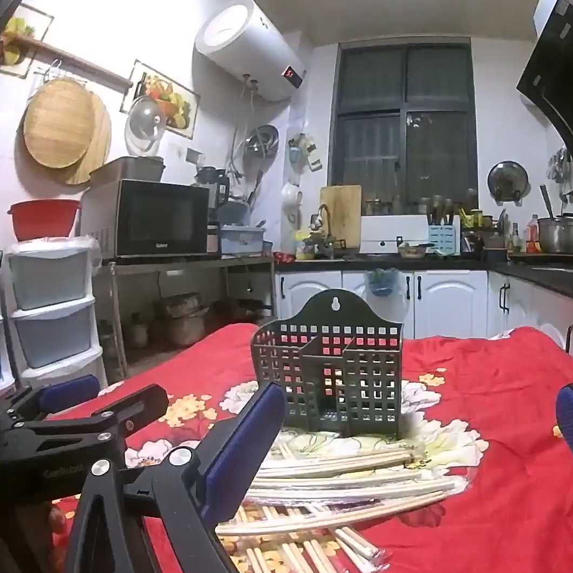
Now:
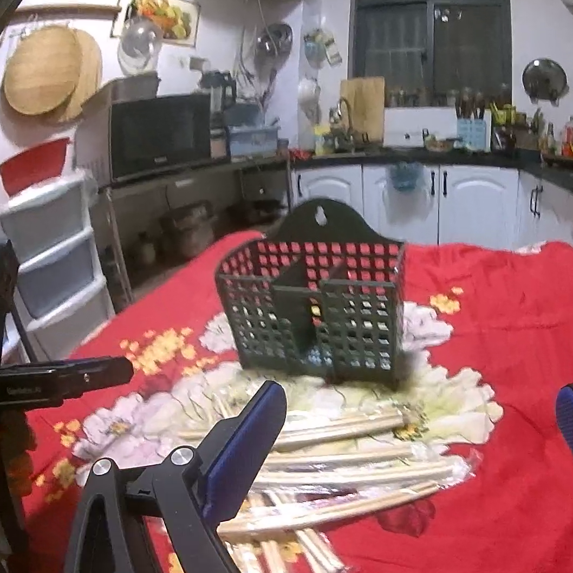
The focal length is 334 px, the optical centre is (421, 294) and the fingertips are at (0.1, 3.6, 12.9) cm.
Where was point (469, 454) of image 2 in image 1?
[466, 472]
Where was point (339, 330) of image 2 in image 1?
[355, 390]
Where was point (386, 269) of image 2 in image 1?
[389, 346]
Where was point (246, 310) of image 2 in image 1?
[275, 375]
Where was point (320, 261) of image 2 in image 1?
[334, 341]
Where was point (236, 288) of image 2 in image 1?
[268, 355]
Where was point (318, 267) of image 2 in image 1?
[332, 346]
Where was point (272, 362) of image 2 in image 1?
[294, 420]
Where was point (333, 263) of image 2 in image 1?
[345, 342]
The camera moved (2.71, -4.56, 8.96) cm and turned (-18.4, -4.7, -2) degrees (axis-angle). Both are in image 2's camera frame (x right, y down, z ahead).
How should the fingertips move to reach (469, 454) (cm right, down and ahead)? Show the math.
In image 1: (466, 472)
Lens distortion: too large to triangulate
Estimated depth ≈ 23.0 cm
Right of the camera ≈ 3.7 cm
Down from the camera ≈ 12.1 cm
From the fingertips = (right, down, depth) − fingertips = (3.7, 12.1, 23.0) − (0.1, 3.6, 12.9) = (3.6, 8.5, 10.1) cm
Between the fingers? no
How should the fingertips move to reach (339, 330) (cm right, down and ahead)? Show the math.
In image 1: (355, 390)
Lens distortion: too large to triangulate
Estimated depth ≈ 28.6 cm
Right of the camera ≈ -7.2 cm
Down from the camera ≈ 3.1 cm
From the fingertips = (right, down, depth) − fingertips = (-7.2, 3.1, 28.6) − (0.1, 3.6, 12.9) = (-7.3, -0.5, 15.7) cm
Between the fingers? no
